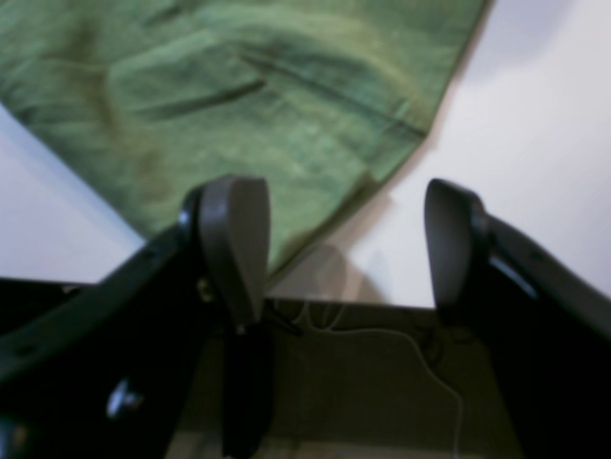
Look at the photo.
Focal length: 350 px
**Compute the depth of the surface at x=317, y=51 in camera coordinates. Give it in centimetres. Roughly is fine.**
Close to 15 centimetres.

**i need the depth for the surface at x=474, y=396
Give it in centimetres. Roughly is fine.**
81 centimetres or so.

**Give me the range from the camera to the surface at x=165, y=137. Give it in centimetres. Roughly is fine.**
I'd estimate 15 centimetres.

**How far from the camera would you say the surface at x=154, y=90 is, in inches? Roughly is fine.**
Maybe 6 inches.

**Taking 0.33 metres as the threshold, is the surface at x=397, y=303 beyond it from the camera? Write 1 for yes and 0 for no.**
0

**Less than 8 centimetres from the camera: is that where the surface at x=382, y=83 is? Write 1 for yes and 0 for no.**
0

